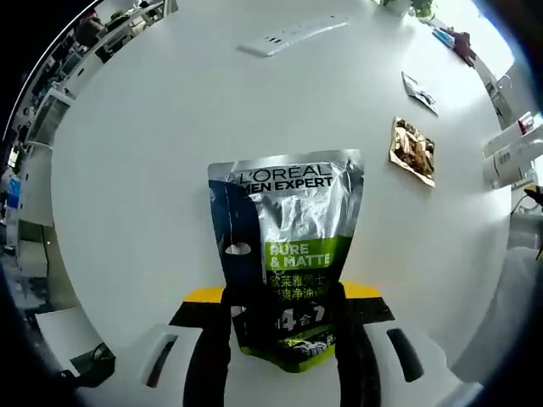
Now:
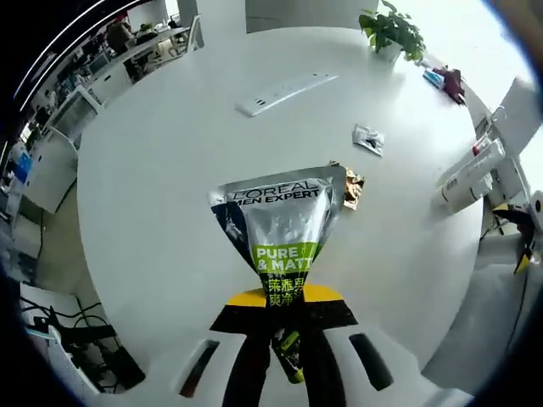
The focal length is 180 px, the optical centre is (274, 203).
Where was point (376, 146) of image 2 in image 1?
[430, 102]
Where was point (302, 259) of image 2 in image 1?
moved
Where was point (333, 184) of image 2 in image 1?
moved
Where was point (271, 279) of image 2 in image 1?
moved
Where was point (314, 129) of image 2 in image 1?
[359, 72]
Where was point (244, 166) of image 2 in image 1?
[274, 122]
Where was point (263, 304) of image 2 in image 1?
on the gripper
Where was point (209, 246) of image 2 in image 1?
hidden
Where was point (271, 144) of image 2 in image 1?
[307, 89]
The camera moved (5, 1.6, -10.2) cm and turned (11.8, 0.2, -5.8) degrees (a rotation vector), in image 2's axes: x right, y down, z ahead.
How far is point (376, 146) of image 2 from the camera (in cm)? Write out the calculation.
In image 1: (430, 102)
Lens distortion: too large to triangulate
Estimated depth ≈ 28.4 cm
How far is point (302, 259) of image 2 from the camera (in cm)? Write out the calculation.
In image 1: it moved, so can't triangulate
Estimated depth ≈ 9.5 cm
